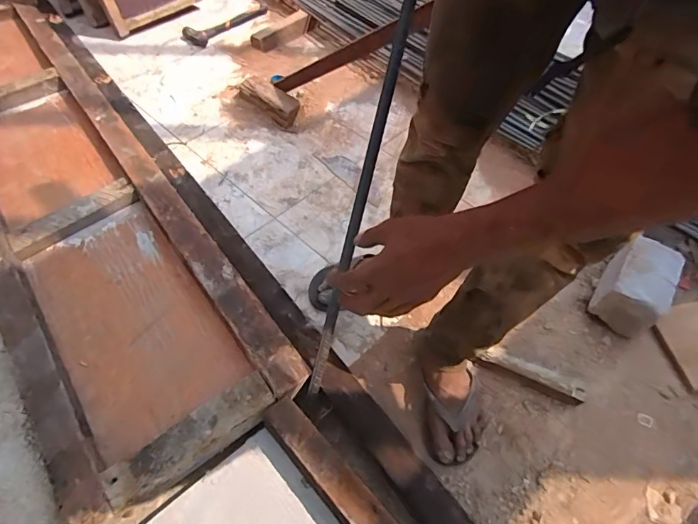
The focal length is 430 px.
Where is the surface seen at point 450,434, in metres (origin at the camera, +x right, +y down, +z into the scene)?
(0.173, 0.303, 0.772)

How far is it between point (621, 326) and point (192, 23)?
5.733ft

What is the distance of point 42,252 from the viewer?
33.18 inches

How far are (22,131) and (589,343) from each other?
57.43 inches

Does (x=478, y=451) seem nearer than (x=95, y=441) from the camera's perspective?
No

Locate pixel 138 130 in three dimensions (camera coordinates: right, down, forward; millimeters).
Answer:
(-552, -344, 1070)

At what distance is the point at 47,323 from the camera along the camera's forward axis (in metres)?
0.76

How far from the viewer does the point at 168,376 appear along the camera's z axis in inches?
28.97

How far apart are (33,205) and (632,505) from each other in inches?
52.02

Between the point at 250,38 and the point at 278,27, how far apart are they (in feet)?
0.39

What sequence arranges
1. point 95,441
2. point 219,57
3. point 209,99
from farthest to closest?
1. point 219,57
2. point 209,99
3. point 95,441

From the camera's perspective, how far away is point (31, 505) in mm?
624

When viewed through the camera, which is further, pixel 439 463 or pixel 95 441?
pixel 439 463

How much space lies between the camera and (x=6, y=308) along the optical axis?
2.372 feet

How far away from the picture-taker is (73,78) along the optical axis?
119.2 centimetres

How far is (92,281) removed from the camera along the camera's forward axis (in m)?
0.84

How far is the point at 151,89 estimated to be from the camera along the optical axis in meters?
1.35

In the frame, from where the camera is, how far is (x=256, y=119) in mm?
1266

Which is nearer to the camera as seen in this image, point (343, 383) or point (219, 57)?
point (343, 383)

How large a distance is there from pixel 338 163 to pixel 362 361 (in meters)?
0.58

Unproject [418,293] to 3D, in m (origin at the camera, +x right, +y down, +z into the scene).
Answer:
(0.070, 0.033, 0.460)

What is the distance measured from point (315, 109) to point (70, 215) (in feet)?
2.57

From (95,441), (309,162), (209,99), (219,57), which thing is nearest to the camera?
(95,441)
